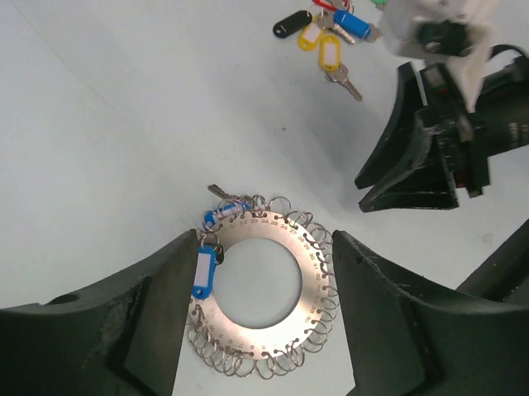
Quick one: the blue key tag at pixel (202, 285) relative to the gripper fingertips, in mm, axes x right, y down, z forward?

(-57, 60, 145)

